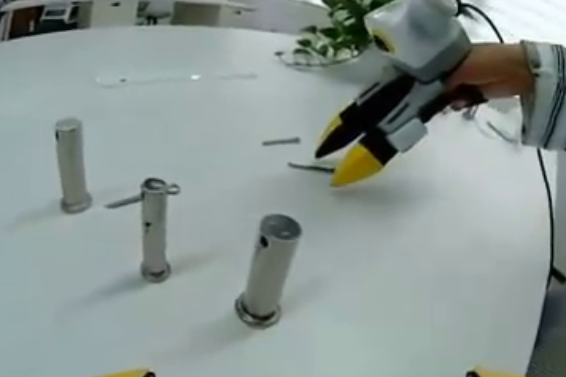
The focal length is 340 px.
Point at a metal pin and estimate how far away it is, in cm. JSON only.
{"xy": [259, 309], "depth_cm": 18.1}
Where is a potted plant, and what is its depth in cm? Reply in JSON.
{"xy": [341, 40], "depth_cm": 73.0}
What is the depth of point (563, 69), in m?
0.202
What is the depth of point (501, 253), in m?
0.335
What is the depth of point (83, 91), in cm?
36.0
